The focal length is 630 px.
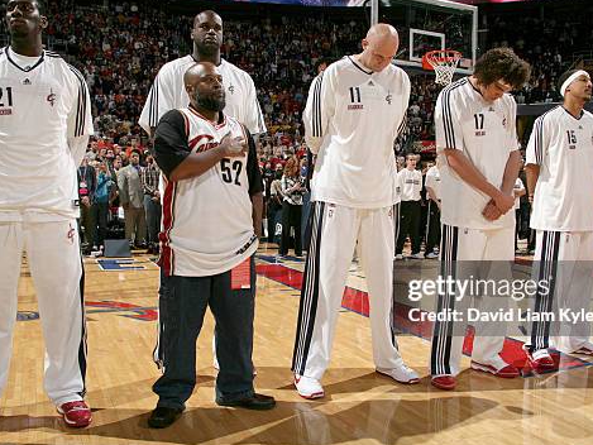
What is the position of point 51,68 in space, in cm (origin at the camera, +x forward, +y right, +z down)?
(332, -127, -80)

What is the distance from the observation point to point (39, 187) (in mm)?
3173

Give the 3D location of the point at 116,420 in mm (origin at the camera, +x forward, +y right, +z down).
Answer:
(3285, -918, 1013)

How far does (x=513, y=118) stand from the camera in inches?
158

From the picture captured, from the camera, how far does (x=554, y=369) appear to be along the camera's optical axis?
4173mm

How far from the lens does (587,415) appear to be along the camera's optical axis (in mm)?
3282

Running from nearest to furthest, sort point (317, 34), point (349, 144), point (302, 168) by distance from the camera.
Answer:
point (349, 144), point (302, 168), point (317, 34)

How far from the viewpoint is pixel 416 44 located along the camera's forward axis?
1197 centimetres

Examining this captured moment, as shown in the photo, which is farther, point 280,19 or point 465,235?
point 280,19

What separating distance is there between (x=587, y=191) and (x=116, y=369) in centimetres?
351

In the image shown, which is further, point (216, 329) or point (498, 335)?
point (498, 335)

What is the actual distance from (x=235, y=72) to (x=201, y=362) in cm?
200

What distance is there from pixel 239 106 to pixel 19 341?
2655 mm

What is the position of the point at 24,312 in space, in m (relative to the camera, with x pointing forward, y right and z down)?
(6.26, -2.64, 0.88)

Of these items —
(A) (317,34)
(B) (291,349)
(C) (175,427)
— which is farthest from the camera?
(A) (317,34)

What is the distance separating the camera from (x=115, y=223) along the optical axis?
1353 centimetres

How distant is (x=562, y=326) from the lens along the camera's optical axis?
4.58 m

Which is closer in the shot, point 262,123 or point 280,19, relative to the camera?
point 262,123

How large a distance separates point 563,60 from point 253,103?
27945 mm

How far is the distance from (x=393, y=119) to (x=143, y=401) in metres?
2.20

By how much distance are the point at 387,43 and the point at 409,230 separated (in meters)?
8.78

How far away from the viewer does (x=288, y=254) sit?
482 inches

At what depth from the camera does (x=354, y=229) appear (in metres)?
3.82
